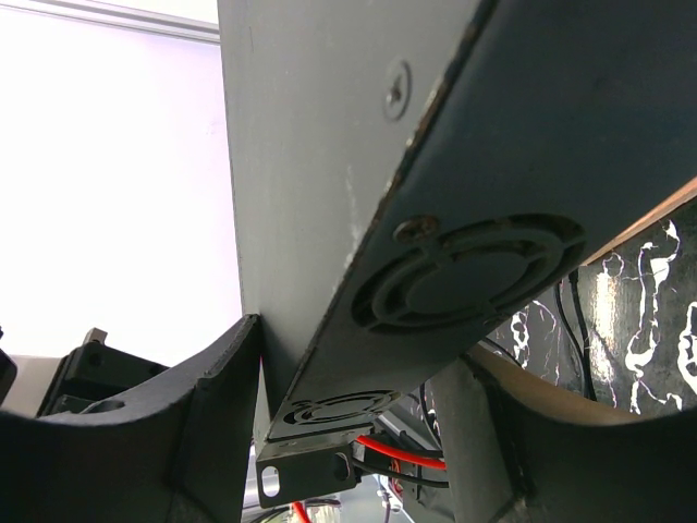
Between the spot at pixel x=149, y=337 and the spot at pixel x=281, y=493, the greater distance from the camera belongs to the spot at pixel x=149, y=337.
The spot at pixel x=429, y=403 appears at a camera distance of 24.4 inches.
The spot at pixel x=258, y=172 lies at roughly 5.1 inches from the camera.
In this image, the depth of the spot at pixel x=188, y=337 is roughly 35.1 inches.
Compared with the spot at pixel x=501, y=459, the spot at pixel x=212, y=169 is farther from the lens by 31.8 inches.
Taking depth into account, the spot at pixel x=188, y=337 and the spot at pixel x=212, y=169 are 13.9 inches apart.
